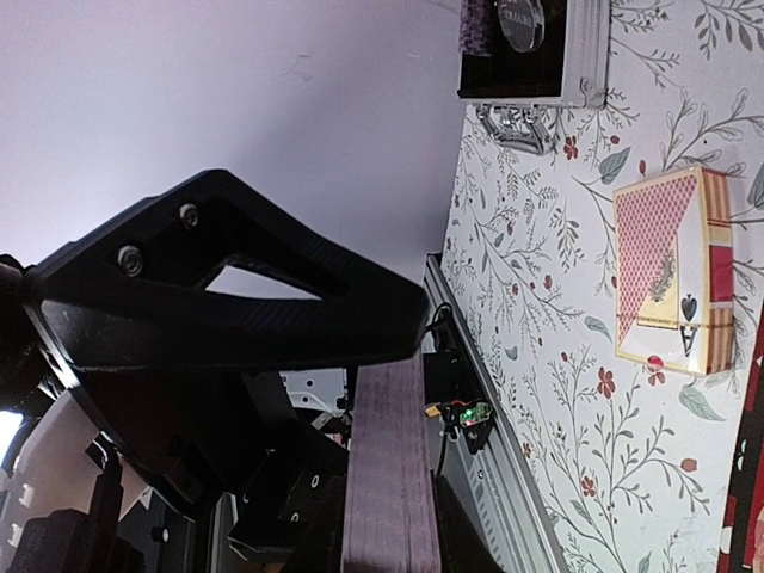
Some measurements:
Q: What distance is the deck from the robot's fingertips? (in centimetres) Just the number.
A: 2.8
